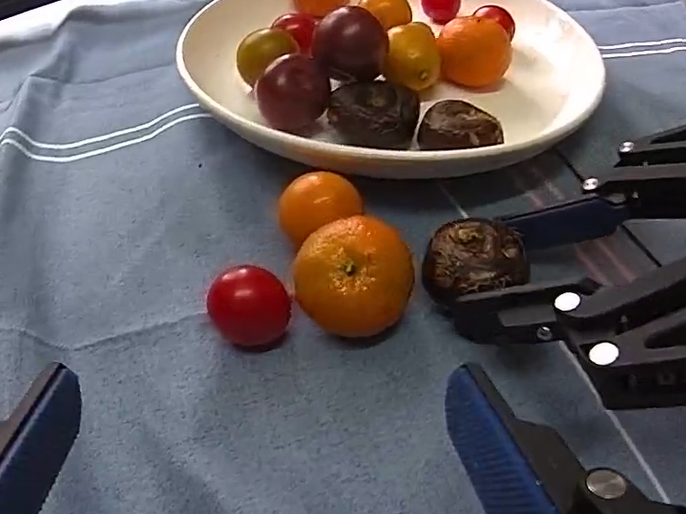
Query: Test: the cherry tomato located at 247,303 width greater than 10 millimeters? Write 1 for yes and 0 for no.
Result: 1
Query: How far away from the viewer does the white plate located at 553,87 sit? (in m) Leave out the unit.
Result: 0.291
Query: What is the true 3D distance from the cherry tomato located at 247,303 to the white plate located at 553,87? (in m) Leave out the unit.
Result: 0.232
